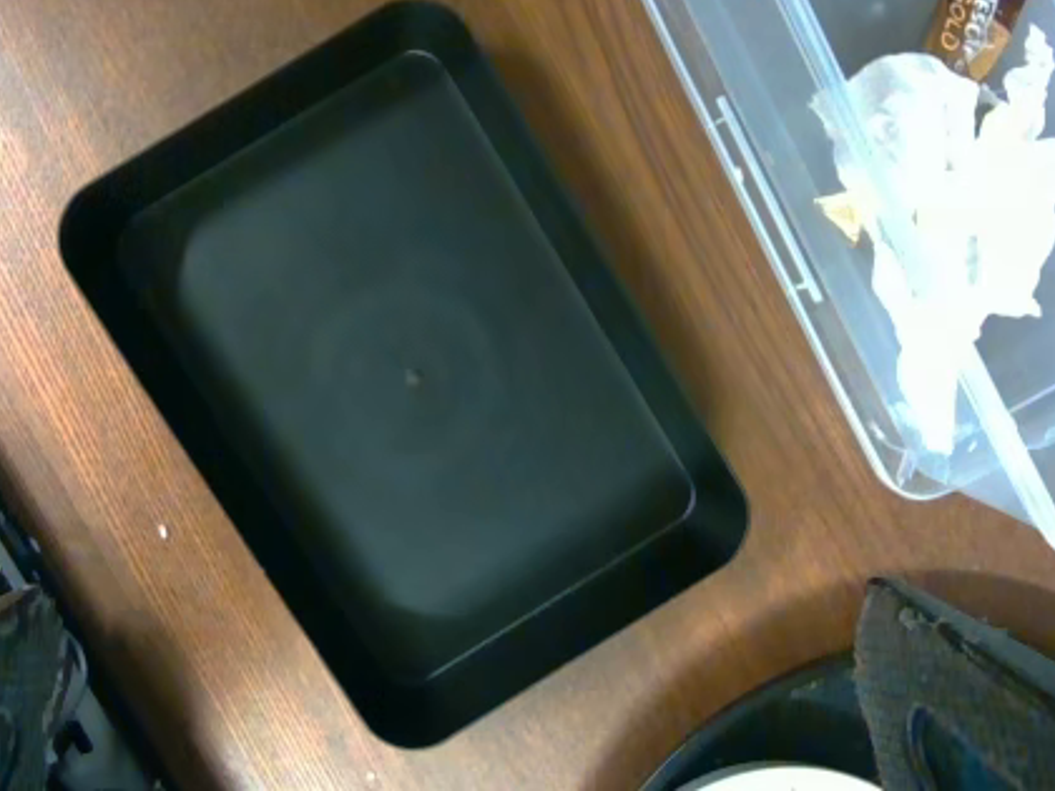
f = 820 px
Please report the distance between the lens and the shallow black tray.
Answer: 0.363 meters
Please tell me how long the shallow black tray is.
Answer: 0.284 meters
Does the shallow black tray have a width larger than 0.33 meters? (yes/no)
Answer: no
